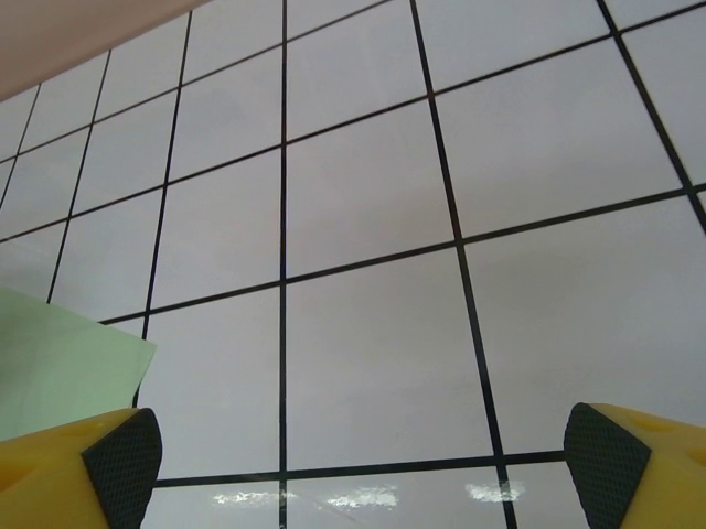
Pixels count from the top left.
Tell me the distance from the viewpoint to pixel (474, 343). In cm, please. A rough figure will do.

20 centimeters.

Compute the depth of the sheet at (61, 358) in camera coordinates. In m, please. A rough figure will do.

0.29 meters.

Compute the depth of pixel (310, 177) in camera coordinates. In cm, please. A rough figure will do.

27 centimeters.

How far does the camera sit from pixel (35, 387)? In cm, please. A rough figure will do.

29 centimeters.

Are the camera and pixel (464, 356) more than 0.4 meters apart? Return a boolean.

False

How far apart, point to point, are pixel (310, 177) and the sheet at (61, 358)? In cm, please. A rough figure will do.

21 centimeters.

